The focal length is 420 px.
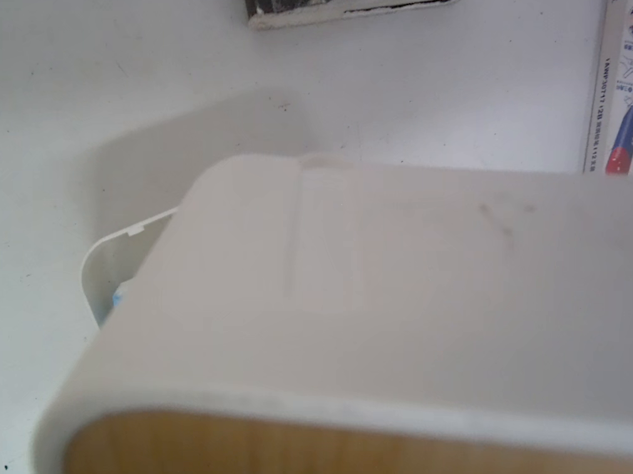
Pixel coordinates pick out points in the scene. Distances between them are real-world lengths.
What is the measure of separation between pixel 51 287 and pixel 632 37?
42.9cm

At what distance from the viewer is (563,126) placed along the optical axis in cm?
35.6

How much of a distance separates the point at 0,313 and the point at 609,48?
0.446 metres

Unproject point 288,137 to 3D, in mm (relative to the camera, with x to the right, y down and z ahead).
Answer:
(-20, -58, 272)

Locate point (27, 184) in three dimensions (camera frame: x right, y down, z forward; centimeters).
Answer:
(-15.9, -2.7, 21.4)

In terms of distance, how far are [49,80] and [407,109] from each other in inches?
8.72

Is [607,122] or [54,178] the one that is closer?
[54,178]

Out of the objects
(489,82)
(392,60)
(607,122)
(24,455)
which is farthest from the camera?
(607,122)

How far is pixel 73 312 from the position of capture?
22.2 cm

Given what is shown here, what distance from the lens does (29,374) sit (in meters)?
0.213

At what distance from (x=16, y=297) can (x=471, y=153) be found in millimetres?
308

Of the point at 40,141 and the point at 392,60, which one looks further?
the point at 392,60

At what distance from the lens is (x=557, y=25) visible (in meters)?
0.351

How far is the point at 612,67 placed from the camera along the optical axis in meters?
0.356

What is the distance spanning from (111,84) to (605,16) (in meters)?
0.363

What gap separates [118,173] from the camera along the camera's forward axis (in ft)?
0.764

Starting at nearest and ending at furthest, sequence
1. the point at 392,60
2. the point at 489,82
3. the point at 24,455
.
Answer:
the point at 24,455 → the point at 392,60 → the point at 489,82

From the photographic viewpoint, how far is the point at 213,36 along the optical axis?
10.01 inches

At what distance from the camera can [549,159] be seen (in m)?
0.352

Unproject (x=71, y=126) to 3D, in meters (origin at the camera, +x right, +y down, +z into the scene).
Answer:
(-0.137, -0.057, 0.224)

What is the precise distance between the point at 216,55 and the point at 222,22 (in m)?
0.018

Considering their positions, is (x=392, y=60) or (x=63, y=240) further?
(x=392, y=60)

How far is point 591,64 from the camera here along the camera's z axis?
1.196 feet
